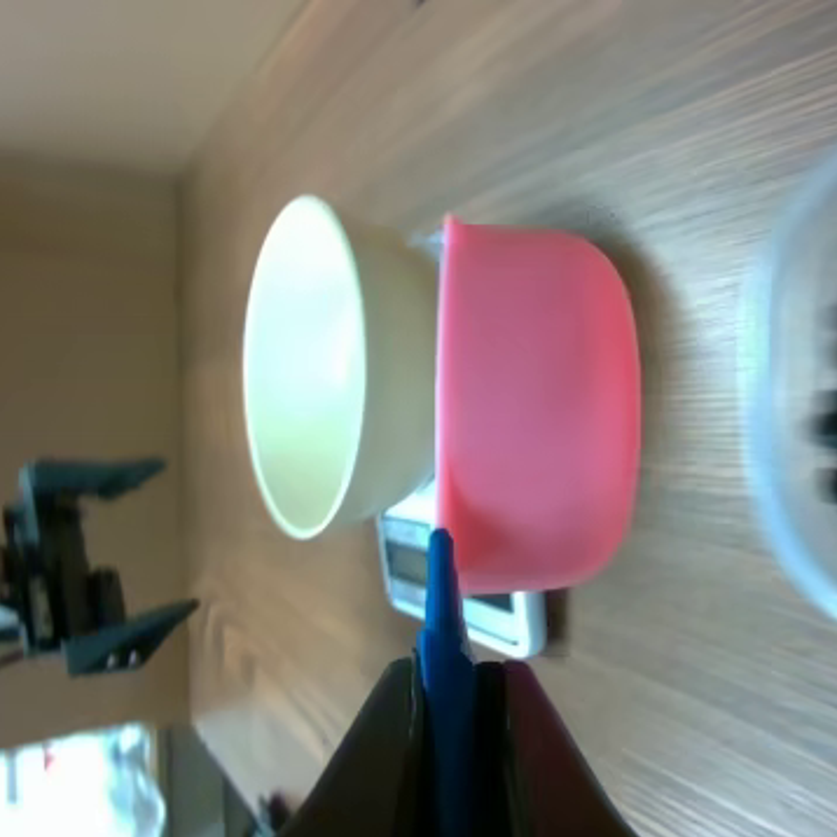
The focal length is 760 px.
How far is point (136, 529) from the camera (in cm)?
105.7
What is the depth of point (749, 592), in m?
0.277
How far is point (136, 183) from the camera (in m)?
1.047
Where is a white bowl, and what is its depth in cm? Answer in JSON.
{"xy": [335, 382], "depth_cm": 46.2}
